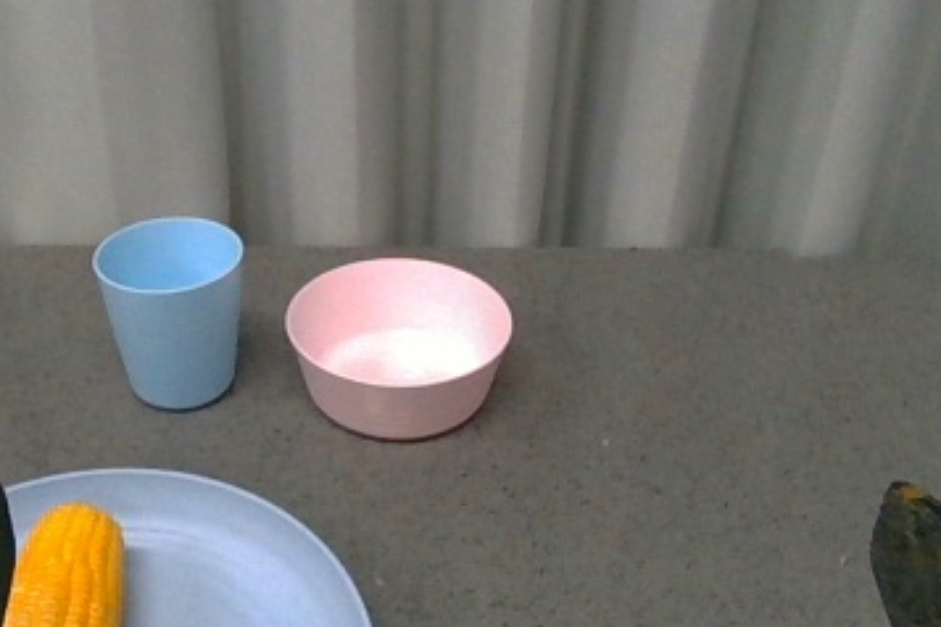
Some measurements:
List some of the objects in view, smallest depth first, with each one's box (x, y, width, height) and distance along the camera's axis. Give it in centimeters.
- blue cup: [92, 216, 153, 195], 57.9 cm
- pink bowl: [285, 258, 229, 182], 60.0 cm

